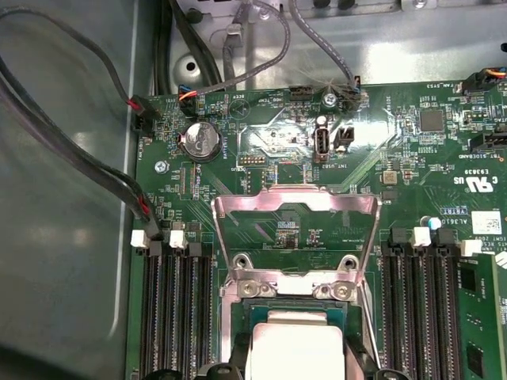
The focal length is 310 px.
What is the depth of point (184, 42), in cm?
20.5
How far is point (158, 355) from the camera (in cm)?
16.3
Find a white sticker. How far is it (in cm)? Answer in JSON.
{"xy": [486, 222], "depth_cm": 15.3}
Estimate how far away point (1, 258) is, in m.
0.101
